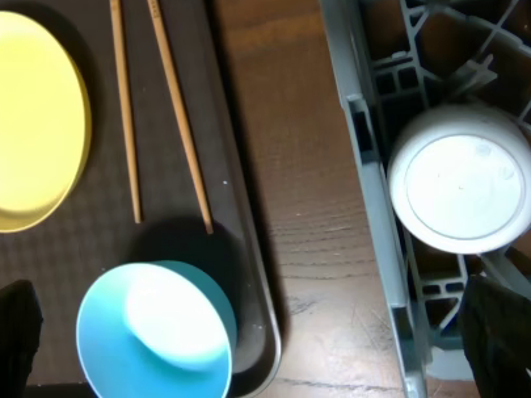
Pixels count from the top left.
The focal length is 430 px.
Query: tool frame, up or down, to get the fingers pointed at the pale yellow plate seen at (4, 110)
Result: Down.
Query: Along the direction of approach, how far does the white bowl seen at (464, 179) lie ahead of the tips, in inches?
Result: 3.2 in.
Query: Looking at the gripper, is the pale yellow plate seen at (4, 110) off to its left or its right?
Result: Left.
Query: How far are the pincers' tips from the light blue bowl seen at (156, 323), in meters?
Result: 0.269 m.
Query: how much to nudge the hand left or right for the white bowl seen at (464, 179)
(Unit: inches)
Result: Right by 3.5 in.
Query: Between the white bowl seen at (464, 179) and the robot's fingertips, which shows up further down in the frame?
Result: The robot's fingertips.
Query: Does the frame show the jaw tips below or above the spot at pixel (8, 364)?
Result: Above.
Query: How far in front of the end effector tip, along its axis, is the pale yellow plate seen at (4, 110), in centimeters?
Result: 28.2 cm.
